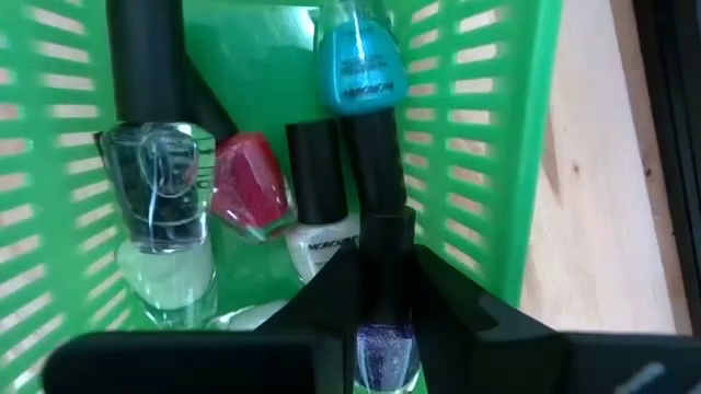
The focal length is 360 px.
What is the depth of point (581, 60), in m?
0.124
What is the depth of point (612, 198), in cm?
14.1
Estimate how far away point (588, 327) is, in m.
0.155
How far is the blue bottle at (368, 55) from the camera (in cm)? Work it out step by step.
Physical size ≈ 2.2 cm
Edges: (319, 59), (398, 54)
Size in pixels = √((398 - 319)² + (59 - 54)²) = 79 px
Depth = focal length · physical size / size in pixels = 360 · 2.2 / 79 = 10.0 cm
